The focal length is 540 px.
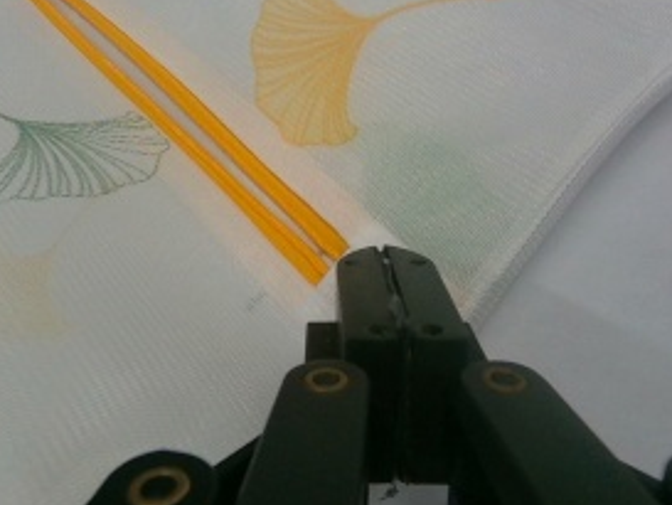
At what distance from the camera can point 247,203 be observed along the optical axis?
0.120 meters

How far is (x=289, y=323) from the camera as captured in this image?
103mm

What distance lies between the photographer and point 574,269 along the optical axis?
0.354 feet

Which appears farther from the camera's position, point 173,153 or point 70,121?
point 70,121

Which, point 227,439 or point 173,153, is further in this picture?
point 173,153

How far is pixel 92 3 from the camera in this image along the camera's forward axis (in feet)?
0.601

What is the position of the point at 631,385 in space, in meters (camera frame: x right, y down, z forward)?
(0.053, 0.024, 0.096)

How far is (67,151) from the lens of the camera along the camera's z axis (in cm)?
15.3

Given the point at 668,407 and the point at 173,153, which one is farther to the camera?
the point at 173,153

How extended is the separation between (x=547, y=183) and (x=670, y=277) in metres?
0.028

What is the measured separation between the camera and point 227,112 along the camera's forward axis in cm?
13.8

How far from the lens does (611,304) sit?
10.2 centimetres

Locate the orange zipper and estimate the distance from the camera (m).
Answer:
(183,121), 0.145 m

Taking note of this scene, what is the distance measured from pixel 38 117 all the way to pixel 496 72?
136 millimetres

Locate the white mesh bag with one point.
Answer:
[124, 323]

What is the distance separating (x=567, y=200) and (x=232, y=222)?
7.0cm

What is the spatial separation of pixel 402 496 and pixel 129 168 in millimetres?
105

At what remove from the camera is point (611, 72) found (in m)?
0.122

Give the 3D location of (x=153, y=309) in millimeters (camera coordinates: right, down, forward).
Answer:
(-40, 12, 117)
